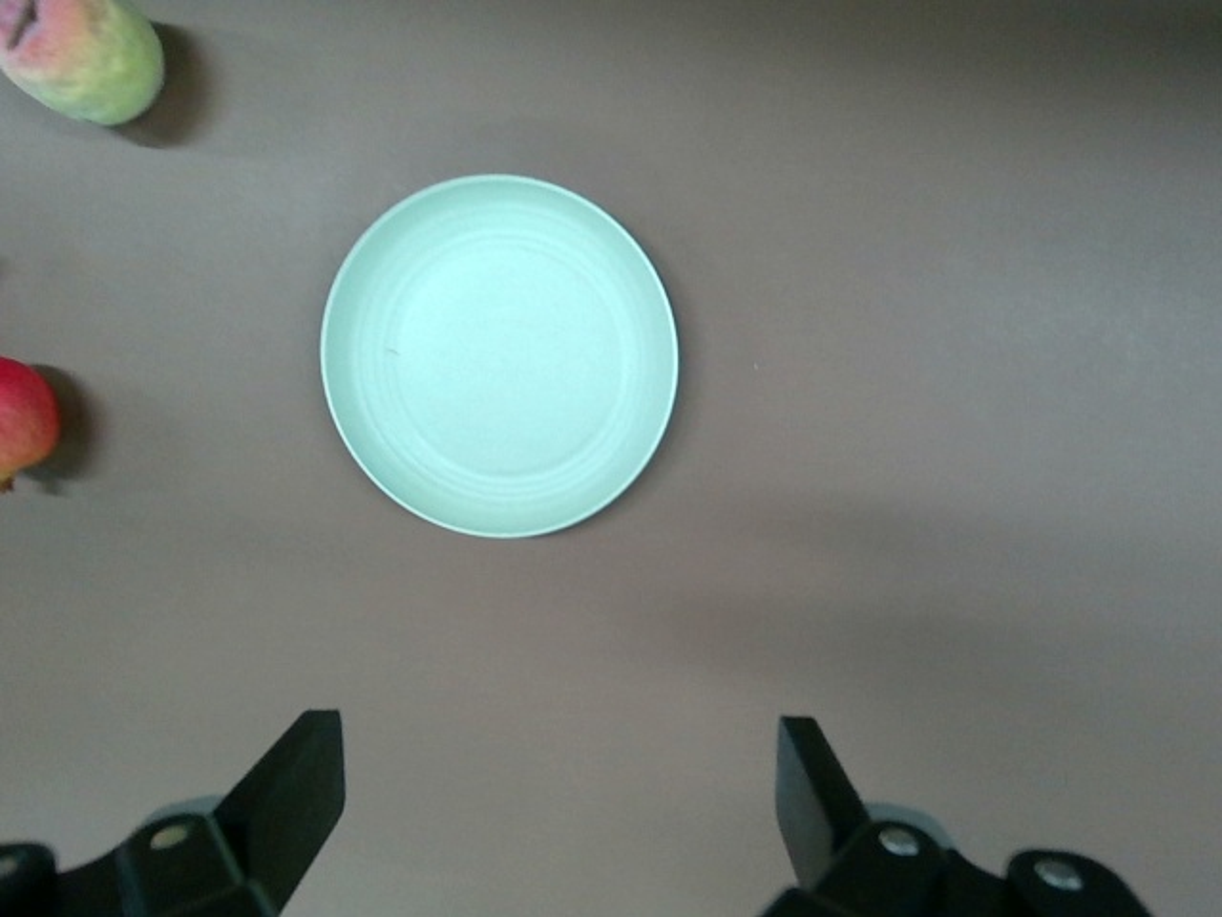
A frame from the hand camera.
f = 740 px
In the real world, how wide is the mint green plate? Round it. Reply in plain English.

About 9 in across.

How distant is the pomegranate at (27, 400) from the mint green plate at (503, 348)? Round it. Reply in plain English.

About 12 in apart.

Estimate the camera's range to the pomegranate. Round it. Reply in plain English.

Close to 18 in.

